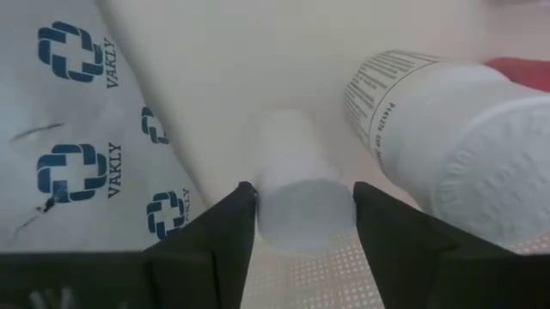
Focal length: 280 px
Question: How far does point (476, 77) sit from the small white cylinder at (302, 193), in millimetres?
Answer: ~62 millimetres

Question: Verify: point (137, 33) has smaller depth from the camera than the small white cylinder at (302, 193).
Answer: no

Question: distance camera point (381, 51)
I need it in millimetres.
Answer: ~144 millimetres

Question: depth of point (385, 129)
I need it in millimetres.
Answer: ~97 millimetres

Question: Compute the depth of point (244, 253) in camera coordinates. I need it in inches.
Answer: ~3.3 inches

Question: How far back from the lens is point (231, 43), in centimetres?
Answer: ~14.5 centimetres

